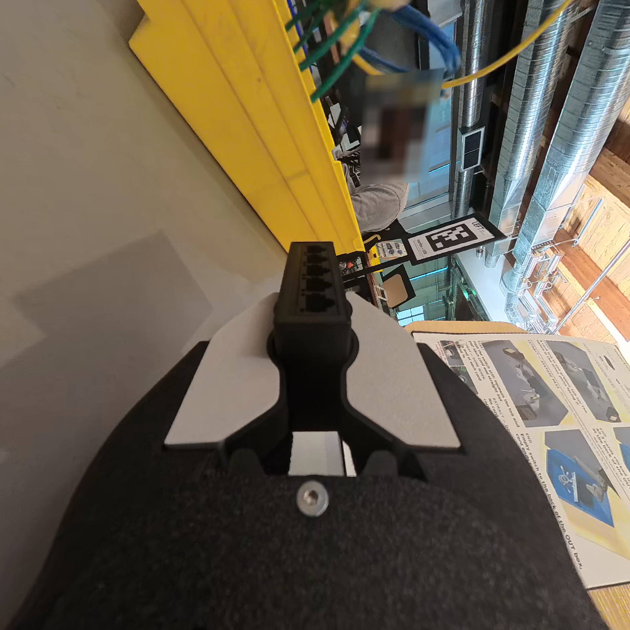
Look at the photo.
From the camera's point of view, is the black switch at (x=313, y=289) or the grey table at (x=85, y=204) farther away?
grey table
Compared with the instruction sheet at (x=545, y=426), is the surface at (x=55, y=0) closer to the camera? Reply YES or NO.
YES.
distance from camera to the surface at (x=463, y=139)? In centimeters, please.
437.1
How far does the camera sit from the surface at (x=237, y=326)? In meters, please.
0.100
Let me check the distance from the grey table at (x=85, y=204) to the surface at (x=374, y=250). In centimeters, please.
332.7
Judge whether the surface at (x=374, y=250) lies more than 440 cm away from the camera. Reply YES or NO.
NO.
